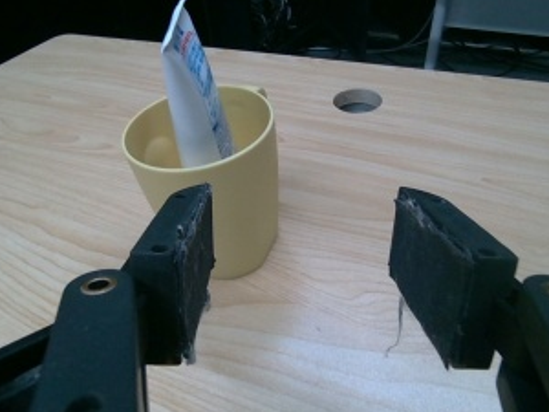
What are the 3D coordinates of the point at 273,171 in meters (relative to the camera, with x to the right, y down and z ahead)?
(-0.001, -0.020, 0.232)

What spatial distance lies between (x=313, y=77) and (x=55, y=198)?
298 millimetres

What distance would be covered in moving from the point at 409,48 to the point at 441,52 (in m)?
0.149

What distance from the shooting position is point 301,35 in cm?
188.3

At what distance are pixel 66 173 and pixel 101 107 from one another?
0.406ft

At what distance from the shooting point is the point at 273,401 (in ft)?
0.684

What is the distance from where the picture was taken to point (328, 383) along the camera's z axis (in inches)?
8.34

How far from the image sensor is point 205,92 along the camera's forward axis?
18.9 centimetres

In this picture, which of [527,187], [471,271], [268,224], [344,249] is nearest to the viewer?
[471,271]

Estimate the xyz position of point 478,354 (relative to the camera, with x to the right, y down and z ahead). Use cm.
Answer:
(3.9, 2.8, 7.6)

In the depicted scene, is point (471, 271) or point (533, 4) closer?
point (471, 271)

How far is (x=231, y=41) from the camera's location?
5.297ft

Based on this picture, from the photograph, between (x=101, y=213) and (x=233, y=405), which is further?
(x=101, y=213)

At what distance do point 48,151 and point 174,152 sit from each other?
221mm

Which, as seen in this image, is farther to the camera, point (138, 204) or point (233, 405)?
point (138, 204)

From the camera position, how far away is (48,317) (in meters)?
0.261

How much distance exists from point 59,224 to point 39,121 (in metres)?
0.197

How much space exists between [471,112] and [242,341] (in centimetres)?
30.1

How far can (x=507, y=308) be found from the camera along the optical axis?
7.0cm

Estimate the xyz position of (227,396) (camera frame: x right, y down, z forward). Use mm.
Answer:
(-25, 102, 213)

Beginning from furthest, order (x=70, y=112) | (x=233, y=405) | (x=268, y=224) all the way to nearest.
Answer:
1. (x=70, y=112)
2. (x=268, y=224)
3. (x=233, y=405)

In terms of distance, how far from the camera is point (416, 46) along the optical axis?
1.836 m

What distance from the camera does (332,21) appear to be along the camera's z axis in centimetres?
175.6
